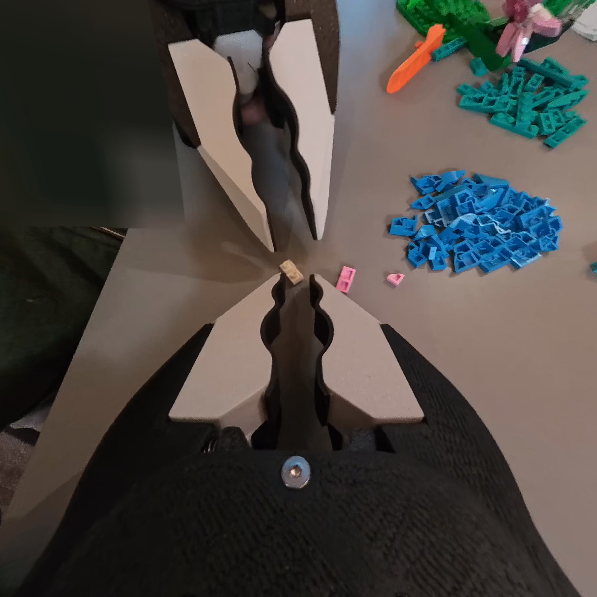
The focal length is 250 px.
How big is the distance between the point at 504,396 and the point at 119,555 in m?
0.166

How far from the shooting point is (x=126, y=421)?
6.3 cm

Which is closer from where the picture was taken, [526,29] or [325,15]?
[325,15]

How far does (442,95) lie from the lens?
0.663ft

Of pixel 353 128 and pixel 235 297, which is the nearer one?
pixel 235 297

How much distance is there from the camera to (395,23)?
9.20 inches

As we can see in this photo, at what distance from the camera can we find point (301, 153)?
0.132 m

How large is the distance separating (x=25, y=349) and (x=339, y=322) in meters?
0.196

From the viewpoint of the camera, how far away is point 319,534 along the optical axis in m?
0.042

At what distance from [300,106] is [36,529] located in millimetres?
254

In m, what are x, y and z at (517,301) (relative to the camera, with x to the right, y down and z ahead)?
(0.129, 0.002, 0.147)

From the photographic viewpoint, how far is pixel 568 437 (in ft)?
0.408

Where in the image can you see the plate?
(291, 272)

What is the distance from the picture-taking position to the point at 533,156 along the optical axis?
0.583ft

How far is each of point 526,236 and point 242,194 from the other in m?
0.170

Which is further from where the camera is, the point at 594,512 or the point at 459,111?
the point at 459,111

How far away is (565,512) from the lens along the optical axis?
0.115 m

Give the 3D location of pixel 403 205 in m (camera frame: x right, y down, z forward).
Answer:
(0.073, -0.064, 0.173)
